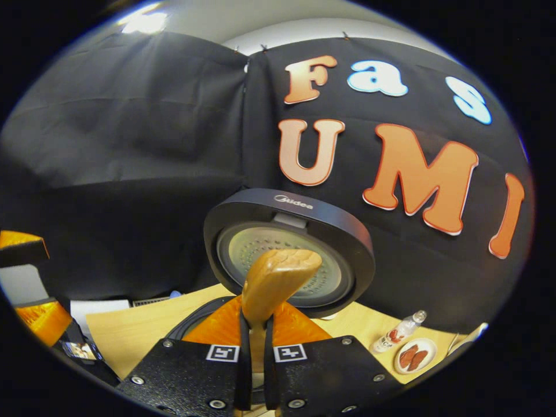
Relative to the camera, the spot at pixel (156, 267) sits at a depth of 0.933 metres.
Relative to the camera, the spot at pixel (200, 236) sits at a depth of 0.856 metres.
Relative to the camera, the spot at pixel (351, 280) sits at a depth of 0.182 metres.
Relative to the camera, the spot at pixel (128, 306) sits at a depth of 0.675 metres.
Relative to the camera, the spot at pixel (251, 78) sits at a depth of 0.707 metres.
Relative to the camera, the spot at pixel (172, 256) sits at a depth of 0.976 metres.
